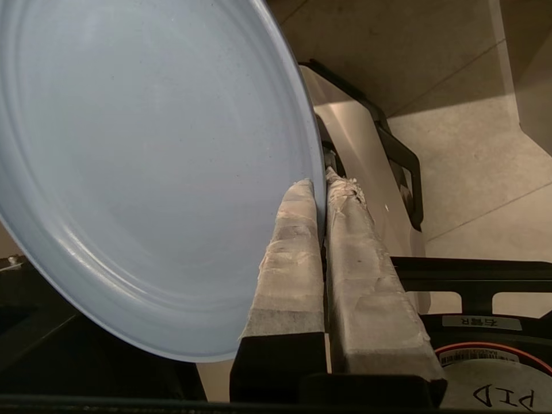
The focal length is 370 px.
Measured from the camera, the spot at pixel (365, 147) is 70.4 cm away.
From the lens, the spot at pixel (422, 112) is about 86.3 cm away.
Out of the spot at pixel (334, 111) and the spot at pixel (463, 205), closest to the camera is the spot at pixel (334, 111).
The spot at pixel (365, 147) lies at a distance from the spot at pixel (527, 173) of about 43.7 cm.
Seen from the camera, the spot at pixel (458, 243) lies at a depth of 96.6 cm.
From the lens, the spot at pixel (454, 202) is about 92.4 cm away.
